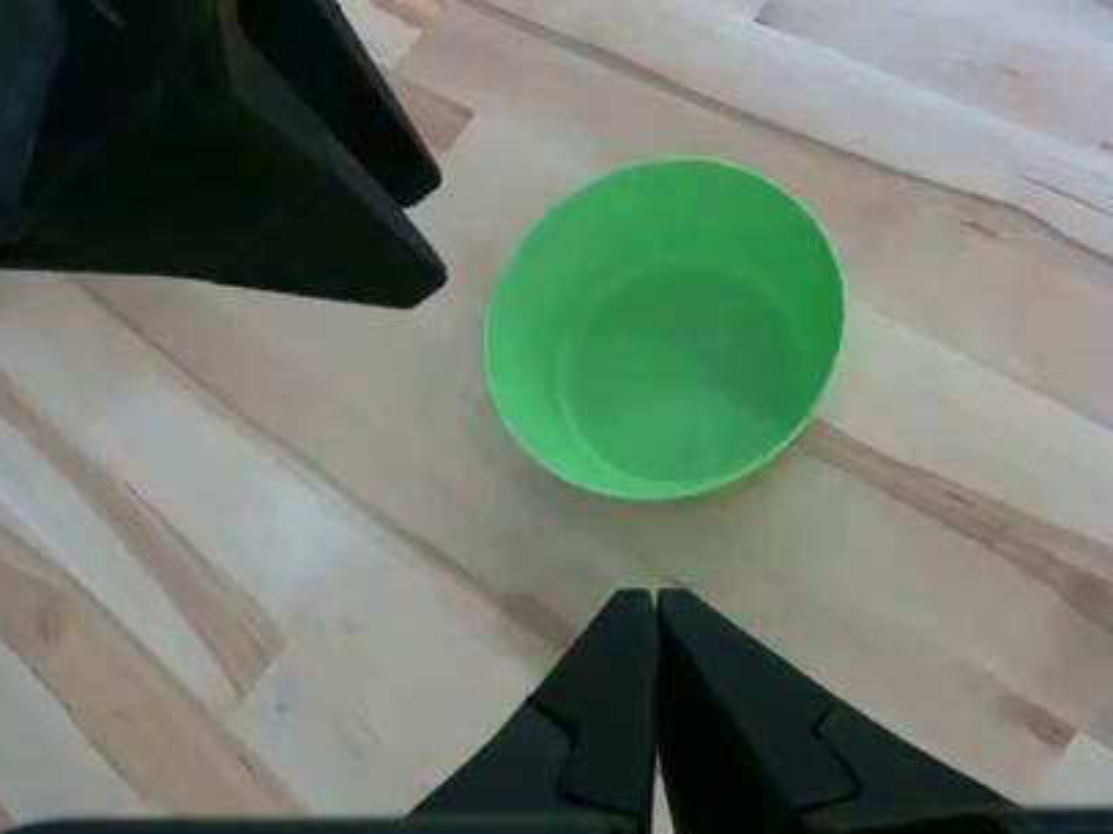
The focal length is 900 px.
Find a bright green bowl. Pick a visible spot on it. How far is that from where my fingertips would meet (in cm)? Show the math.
Where the fingertips would meet: at (672, 637), depth ~ 10.9 cm
Bright green bowl: at (663, 324), depth ~ 33.6 cm
Forward = object depth - fingertip depth = 33.6 - 10.9 = 22.7 cm
Right of the fingertips ~ 1.9 cm
Down from the fingertips ~ -7.9 cm
Straight-line distance = sqrt(forward**2 + right**2 + down**2) = sqrt(22.7**2 + 1.9**2 + (-7.9)**2) = 24.1 cm
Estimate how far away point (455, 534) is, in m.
0.337
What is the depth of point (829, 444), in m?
0.309
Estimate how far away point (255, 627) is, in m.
0.350
